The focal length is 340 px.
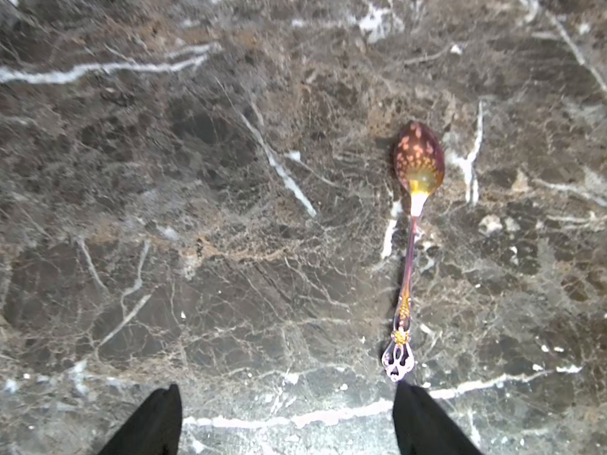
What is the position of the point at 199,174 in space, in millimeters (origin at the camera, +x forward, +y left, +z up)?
(232, 73, 35)

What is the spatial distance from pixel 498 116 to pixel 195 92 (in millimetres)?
220

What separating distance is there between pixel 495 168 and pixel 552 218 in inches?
2.03

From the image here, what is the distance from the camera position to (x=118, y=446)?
71mm

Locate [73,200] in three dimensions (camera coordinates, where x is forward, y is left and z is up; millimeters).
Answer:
(223, 158, 17)

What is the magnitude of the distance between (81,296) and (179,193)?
0.09m

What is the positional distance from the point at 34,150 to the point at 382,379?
0.911 feet

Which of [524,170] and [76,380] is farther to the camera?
[524,170]

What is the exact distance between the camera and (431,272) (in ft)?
0.80

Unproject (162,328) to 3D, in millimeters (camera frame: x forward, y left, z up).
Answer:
(224, 94, -62)

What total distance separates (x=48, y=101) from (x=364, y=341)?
0.879 ft

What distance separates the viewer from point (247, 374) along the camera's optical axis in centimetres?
22.8

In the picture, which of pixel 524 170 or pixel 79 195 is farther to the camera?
pixel 524 170

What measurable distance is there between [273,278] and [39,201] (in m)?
0.17

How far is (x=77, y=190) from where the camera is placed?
0.734 ft

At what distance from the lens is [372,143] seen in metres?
0.24

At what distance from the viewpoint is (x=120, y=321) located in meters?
0.22

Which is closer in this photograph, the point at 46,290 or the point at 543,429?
the point at 46,290

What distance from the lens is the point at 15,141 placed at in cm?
22.2

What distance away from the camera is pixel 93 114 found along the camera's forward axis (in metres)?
0.23

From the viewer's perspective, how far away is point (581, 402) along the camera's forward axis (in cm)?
24.8
